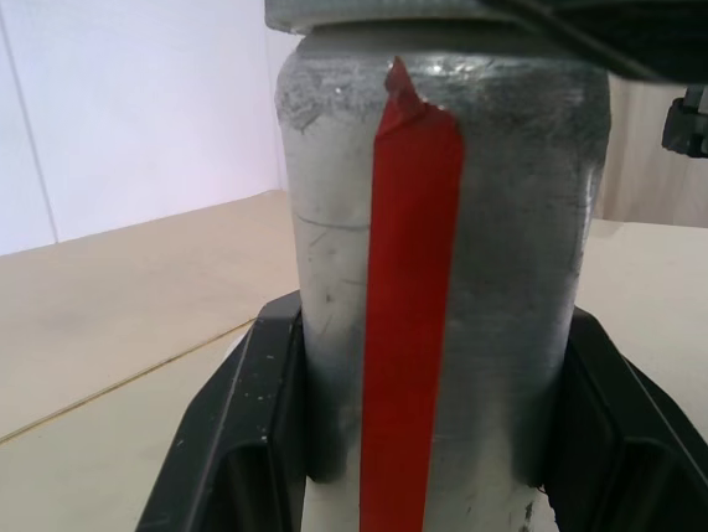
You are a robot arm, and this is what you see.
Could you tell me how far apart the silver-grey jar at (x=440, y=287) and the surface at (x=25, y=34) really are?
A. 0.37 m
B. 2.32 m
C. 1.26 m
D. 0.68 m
D
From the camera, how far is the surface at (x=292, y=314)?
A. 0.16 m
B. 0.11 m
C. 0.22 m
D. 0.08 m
D
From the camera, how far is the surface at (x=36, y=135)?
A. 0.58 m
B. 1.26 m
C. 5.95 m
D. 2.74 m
A
